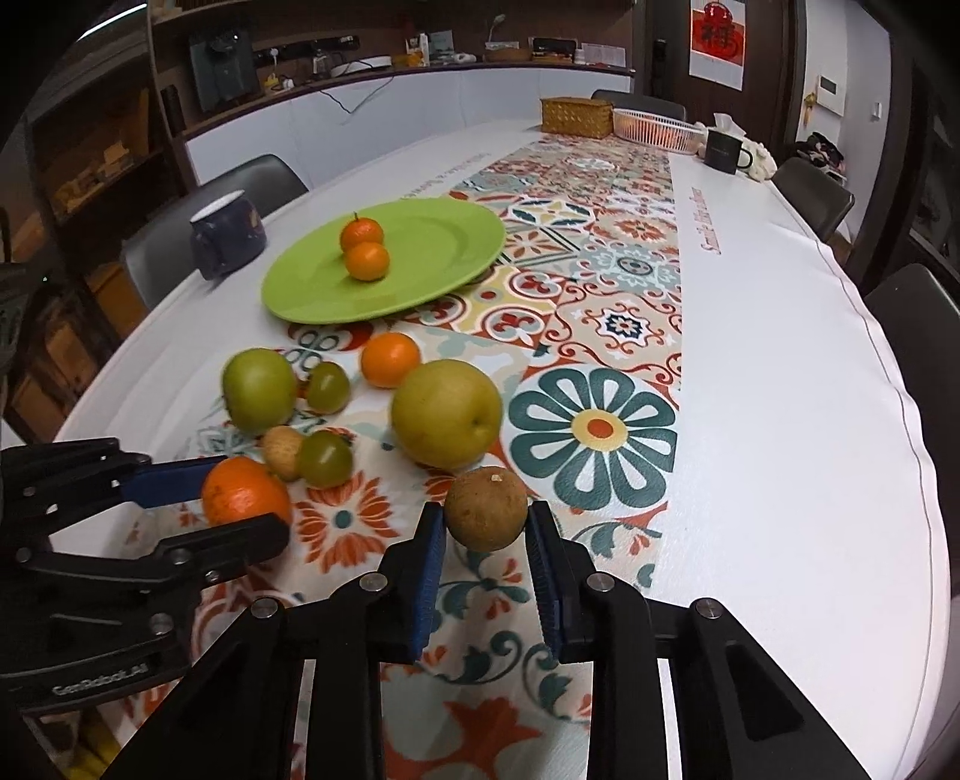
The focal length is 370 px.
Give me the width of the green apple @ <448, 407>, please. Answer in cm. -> approx. 5 cm
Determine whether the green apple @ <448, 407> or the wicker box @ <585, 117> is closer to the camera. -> the green apple
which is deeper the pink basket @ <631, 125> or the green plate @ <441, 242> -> the pink basket
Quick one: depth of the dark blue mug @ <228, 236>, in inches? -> approx. 12 in
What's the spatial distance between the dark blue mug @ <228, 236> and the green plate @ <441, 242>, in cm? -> approx. 26 cm
